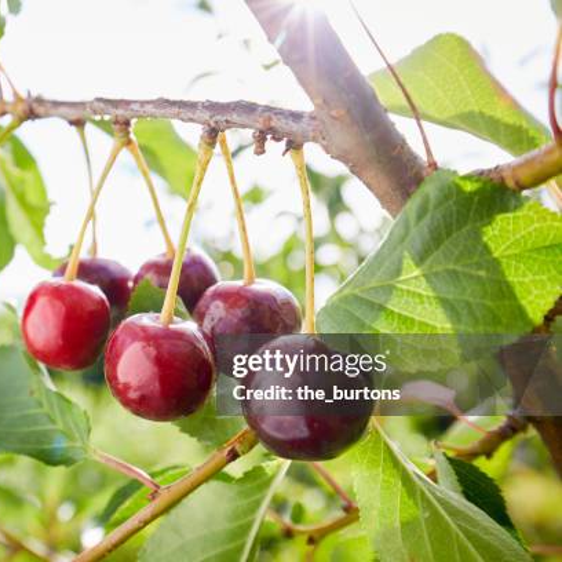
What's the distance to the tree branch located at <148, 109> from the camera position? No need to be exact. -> 23 centimetres
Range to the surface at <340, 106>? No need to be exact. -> 21 centimetres
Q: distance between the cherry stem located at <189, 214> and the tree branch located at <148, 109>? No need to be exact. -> 2 centimetres
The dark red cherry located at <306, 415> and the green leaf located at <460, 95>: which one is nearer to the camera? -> the dark red cherry
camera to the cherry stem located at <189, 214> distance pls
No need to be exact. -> 23 centimetres
